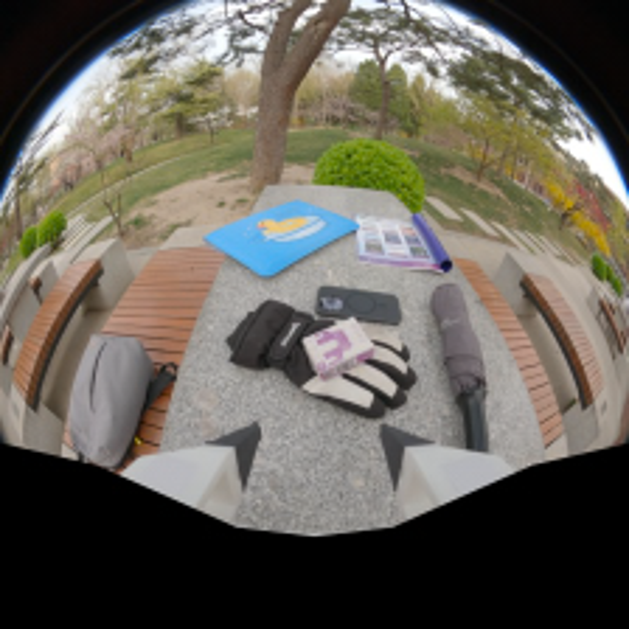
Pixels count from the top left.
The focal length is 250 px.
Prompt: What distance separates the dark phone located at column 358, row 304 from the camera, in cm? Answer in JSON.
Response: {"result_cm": 41.6}

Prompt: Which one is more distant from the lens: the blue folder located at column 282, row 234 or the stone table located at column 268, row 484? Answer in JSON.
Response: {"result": "blue folder"}

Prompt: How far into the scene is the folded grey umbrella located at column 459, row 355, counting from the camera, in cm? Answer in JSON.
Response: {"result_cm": 29.9}

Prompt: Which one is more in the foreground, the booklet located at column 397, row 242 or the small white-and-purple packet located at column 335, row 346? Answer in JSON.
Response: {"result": "small white-and-purple packet"}

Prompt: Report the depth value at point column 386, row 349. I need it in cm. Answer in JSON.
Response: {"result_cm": 31.3}

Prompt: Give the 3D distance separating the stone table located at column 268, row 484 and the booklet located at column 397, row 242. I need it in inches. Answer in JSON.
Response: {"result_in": 23.6}

